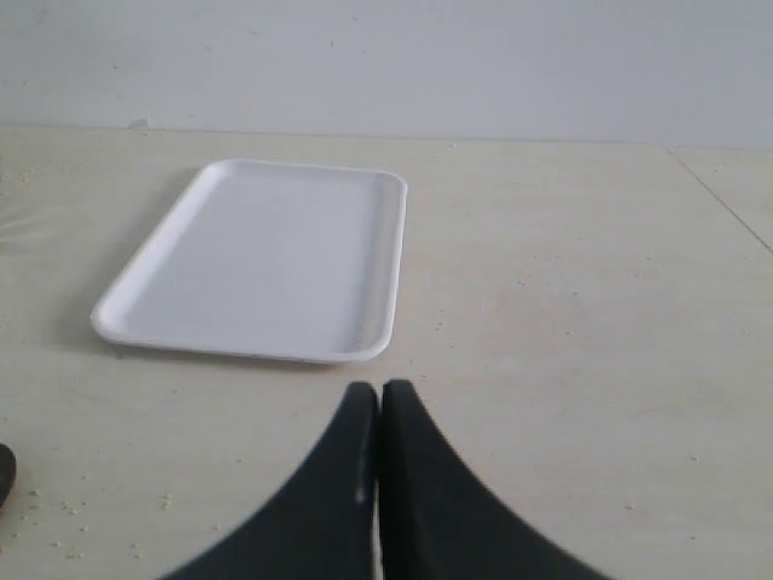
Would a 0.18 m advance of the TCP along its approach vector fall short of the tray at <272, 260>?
yes
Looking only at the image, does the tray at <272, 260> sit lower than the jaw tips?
no
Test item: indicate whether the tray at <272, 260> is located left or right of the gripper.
left
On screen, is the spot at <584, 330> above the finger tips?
yes
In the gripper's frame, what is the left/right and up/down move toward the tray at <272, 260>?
left by 0.083 m, down by 0.088 m
